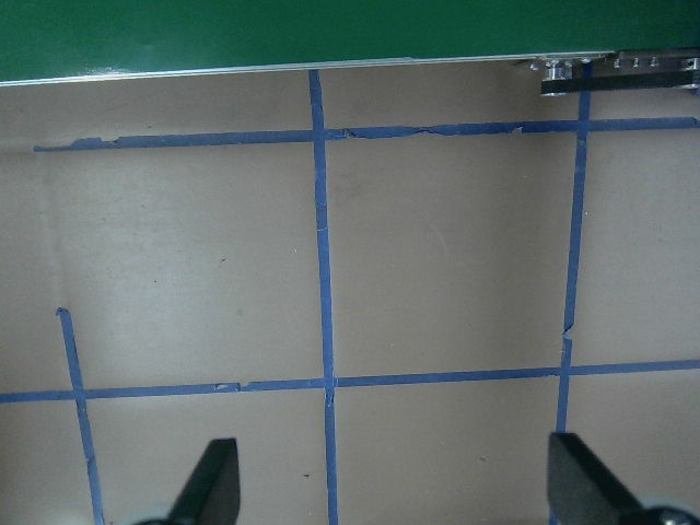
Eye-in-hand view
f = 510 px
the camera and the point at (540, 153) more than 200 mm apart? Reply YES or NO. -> YES
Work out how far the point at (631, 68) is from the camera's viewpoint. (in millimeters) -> 389 mm
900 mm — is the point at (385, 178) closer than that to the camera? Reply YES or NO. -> YES
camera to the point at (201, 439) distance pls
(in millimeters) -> 520 mm
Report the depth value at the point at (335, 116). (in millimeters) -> 450 mm
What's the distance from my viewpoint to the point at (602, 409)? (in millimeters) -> 530 mm
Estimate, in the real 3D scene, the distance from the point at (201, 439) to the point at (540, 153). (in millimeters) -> 434 mm
